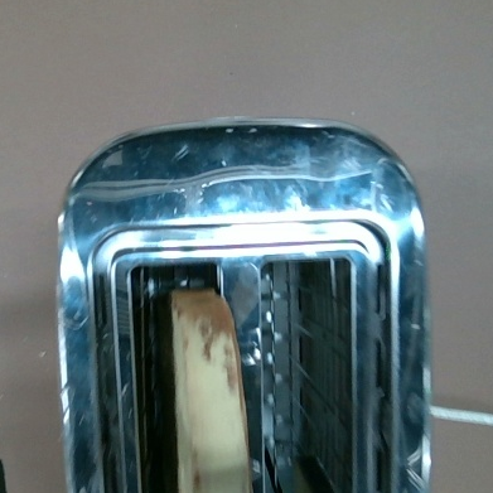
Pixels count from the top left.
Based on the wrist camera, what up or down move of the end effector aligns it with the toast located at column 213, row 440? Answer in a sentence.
In the tool frame, the up-or-down offset from the tool line to the toast located at column 213, row 440 is 1.3 centimetres up.
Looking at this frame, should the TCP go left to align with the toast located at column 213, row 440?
no
